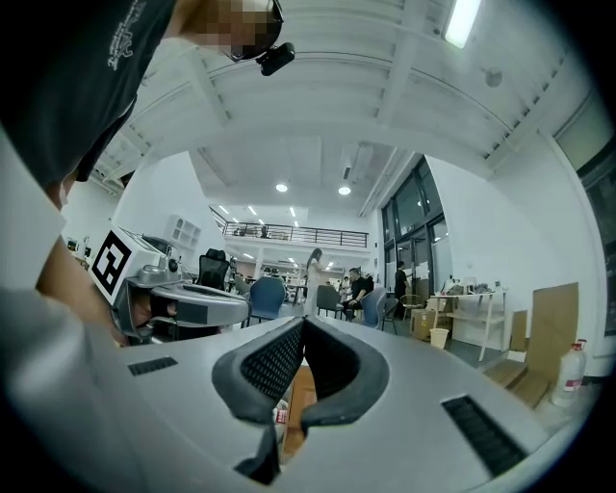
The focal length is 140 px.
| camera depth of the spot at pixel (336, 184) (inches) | 241.1 |
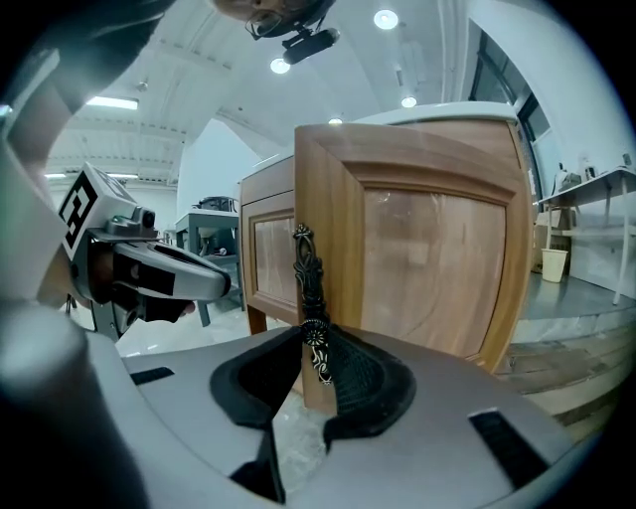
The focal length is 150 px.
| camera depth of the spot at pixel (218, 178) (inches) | 114.9 |
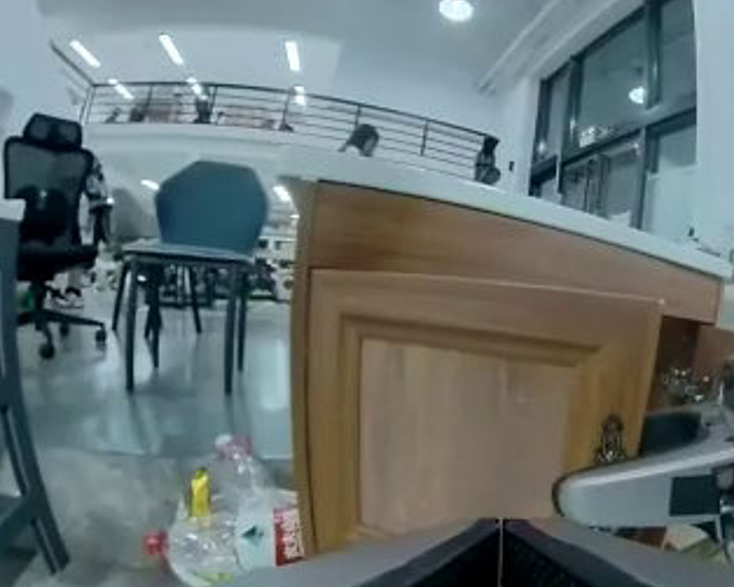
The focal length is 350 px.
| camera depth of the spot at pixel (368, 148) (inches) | 104.1 |
